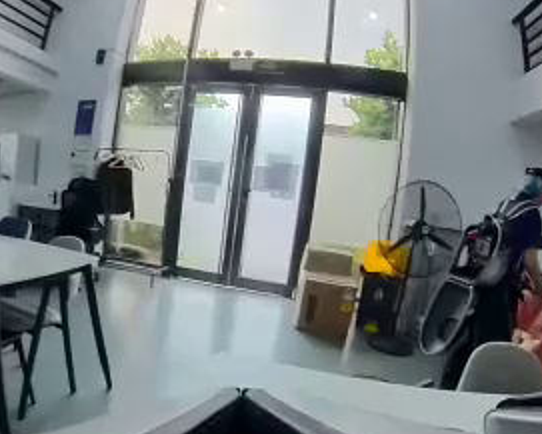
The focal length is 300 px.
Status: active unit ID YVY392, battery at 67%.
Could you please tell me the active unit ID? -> YVY392
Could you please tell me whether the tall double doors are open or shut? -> They are shut.
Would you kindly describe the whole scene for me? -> This is a bright indoor space with pale walls, a shiny light floor and tall glazed windows around a dark-framed entrance. A table with chairs and a clothes rack are on the left, while cardboard boxes, a fan and some bags or equipment are on the right. Green trees can be seen through the glass.
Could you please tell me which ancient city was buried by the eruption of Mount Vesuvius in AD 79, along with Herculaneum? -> Pompeii
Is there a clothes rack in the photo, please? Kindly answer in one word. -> Yes
Let me know the depth of the point at (305, 187). Answer in metres. Digits only. -> 3.35
